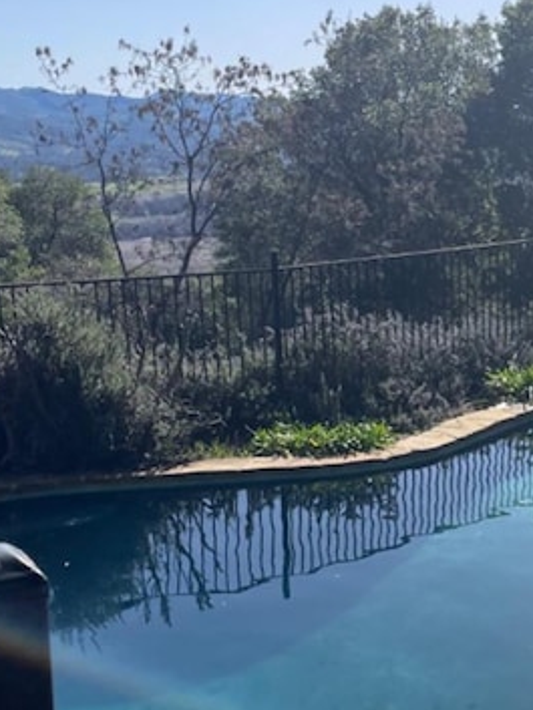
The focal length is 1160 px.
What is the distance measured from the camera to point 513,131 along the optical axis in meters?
15.8

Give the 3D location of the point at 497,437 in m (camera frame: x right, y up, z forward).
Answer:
(1.82, -0.65, 8.97)

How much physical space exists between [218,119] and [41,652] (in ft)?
50.1

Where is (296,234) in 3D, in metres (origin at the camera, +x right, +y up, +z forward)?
(0.43, 1.59, 15.79)

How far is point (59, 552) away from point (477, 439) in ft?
11.1

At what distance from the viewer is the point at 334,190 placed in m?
15.6

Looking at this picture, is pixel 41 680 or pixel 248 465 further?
pixel 248 465

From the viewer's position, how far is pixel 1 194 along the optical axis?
20613mm

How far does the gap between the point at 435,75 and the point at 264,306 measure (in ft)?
23.2

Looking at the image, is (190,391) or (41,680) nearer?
(41,680)

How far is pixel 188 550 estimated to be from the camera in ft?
23.4

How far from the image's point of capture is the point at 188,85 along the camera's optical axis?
50.6 ft

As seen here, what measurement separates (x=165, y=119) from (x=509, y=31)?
482cm

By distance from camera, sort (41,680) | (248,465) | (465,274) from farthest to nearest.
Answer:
(465,274)
(248,465)
(41,680)

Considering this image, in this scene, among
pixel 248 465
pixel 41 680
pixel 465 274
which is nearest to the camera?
pixel 41 680

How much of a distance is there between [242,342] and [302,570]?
335 cm

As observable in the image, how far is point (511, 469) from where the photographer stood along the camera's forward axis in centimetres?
831

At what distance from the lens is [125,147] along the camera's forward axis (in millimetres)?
17434

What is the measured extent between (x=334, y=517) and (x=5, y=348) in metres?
2.73

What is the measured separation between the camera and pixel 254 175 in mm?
15904

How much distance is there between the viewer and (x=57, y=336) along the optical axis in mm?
8321

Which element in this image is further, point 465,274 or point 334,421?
point 465,274

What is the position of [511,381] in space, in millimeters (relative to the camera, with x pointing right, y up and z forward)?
(2098, -220, 9770)
